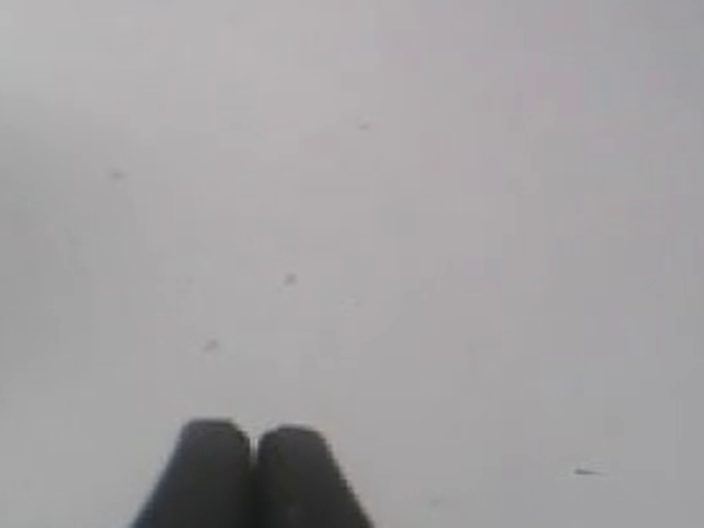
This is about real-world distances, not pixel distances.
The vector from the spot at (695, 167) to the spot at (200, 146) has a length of 17.6 centimetres.
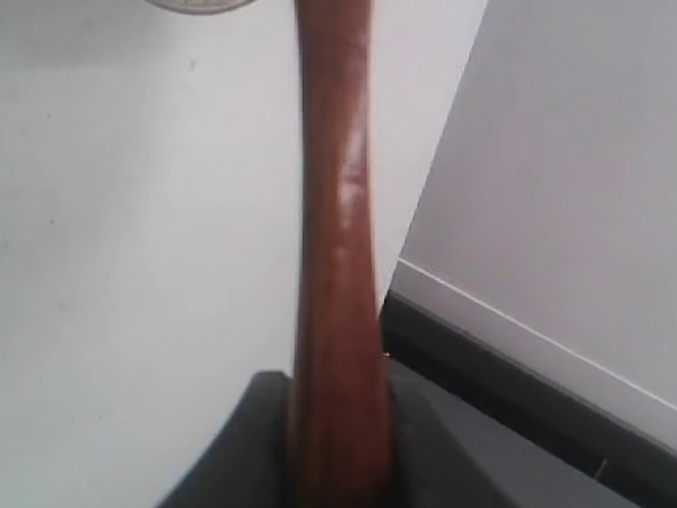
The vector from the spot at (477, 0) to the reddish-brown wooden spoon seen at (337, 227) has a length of 56.8 centimetres.
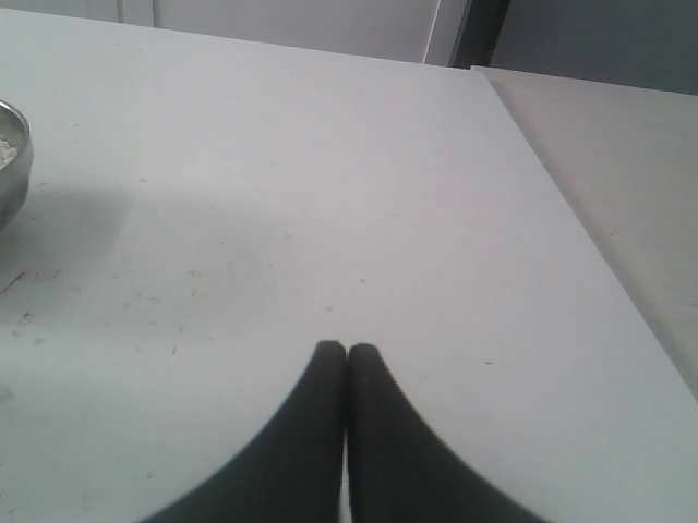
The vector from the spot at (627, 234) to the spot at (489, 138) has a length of 17.7 centimetres.
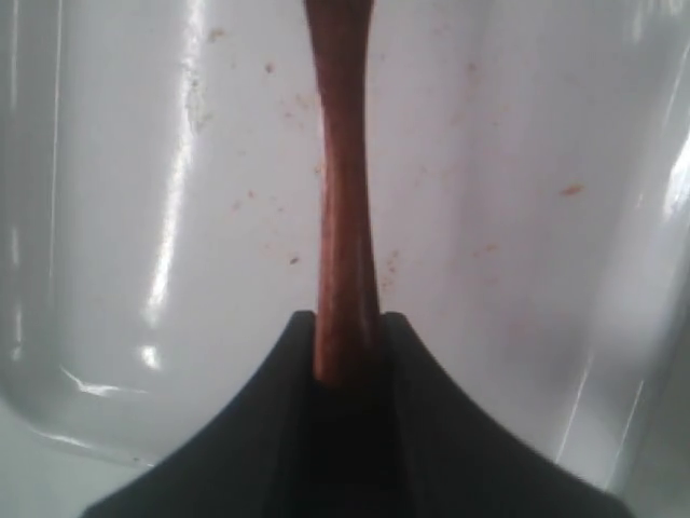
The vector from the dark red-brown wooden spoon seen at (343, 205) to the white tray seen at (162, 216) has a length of 8.8 centimetres.
